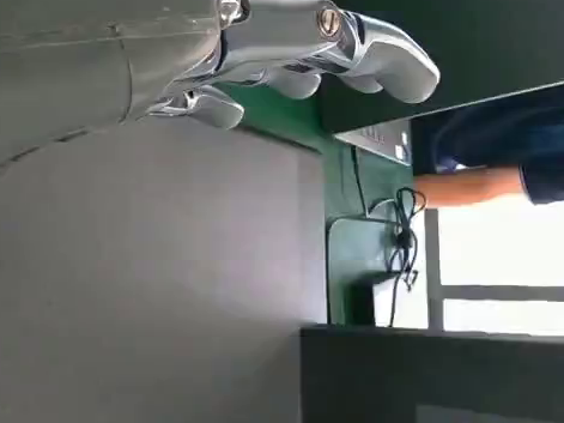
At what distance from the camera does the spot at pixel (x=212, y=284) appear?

286 mm.

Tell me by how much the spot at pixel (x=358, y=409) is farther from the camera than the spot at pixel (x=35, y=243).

122 mm.

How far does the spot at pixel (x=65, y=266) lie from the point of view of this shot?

211 mm.

